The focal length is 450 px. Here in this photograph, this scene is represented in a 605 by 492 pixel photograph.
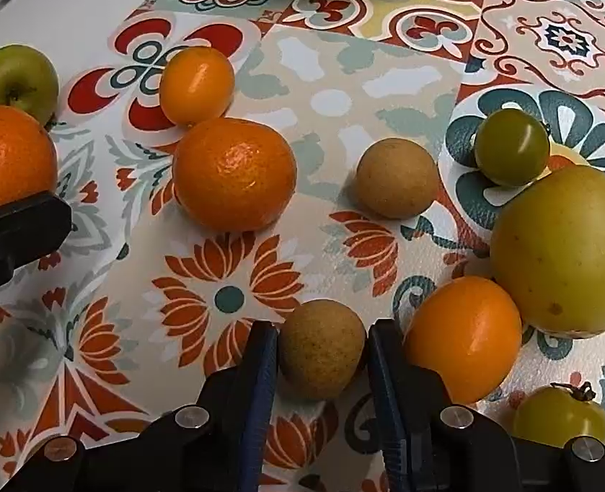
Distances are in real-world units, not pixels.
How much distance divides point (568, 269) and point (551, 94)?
11.3 cm

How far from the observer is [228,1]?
0.225 m

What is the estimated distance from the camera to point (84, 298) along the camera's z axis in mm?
154

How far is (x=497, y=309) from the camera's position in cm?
10.6

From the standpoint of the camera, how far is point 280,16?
0.696 feet

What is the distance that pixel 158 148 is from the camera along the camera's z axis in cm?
18.1

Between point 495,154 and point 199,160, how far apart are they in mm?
99

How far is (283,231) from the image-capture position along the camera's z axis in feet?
0.514

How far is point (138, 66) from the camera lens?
8.21 inches

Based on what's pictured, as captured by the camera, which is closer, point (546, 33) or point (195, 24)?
point (546, 33)

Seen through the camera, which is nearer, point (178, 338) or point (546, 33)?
point (178, 338)

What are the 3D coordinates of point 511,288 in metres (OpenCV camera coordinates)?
(0.056, 0.012, 0.111)

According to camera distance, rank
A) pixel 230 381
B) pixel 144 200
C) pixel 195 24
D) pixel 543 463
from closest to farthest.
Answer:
pixel 543 463, pixel 230 381, pixel 144 200, pixel 195 24

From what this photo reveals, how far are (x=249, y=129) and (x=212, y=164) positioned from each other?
0.65 inches

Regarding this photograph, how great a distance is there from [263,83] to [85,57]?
0.391 ft

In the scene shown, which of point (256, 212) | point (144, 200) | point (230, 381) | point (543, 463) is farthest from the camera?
point (144, 200)

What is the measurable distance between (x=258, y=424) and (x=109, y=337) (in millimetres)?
80

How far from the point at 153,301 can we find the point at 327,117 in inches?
3.91

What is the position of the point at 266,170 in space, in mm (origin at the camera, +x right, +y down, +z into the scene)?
(-11, -23, 133)

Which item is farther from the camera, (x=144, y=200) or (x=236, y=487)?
(x=144, y=200)

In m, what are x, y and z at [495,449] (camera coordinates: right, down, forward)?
(0.034, 0.037, 0.069)

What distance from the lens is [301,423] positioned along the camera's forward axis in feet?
0.420

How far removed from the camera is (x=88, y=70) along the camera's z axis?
0.214 meters
